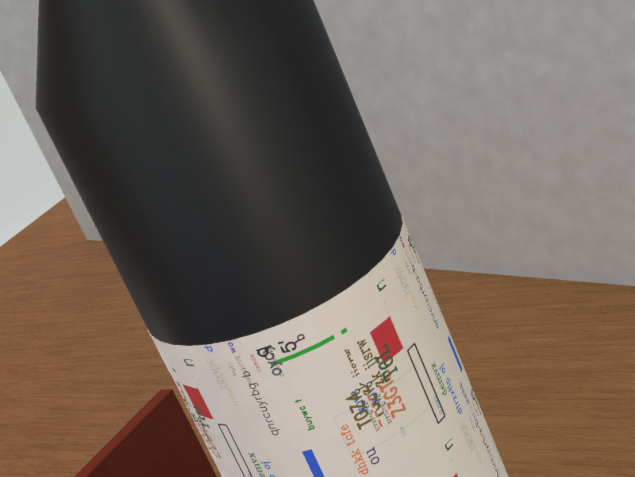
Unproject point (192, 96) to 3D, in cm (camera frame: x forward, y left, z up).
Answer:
(34.5, 3.3, 3.8)

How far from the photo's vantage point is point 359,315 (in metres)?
0.377

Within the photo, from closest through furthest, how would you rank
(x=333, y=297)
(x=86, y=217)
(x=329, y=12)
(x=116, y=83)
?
(x=116, y=83) < (x=333, y=297) < (x=329, y=12) < (x=86, y=217)

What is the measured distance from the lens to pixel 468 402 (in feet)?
1.365

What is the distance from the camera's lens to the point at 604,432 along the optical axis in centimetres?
296.0

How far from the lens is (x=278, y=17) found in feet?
1.163

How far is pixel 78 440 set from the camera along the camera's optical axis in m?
4.004

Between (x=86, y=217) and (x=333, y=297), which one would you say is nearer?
(x=333, y=297)

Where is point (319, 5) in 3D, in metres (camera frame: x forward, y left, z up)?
(3.805, -0.006, 0.686)

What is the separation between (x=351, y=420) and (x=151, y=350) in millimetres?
4077

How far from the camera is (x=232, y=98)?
1.141ft

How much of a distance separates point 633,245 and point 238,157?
319.3 centimetres

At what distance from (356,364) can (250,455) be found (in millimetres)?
46

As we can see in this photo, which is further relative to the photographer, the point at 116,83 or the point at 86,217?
the point at 86,217

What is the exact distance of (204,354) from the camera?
0.380 meters

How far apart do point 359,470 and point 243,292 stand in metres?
0.068

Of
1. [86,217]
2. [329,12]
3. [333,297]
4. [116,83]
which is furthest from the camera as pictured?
[86,217]

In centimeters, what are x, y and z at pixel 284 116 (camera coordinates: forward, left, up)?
(35.6, 0.9, 3.4)

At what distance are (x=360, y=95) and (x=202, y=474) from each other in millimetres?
2435

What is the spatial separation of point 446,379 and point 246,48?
4.94 inches

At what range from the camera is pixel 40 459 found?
398.7cm

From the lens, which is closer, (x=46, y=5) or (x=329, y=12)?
(x=46, y=5)

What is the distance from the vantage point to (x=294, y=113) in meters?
0.358
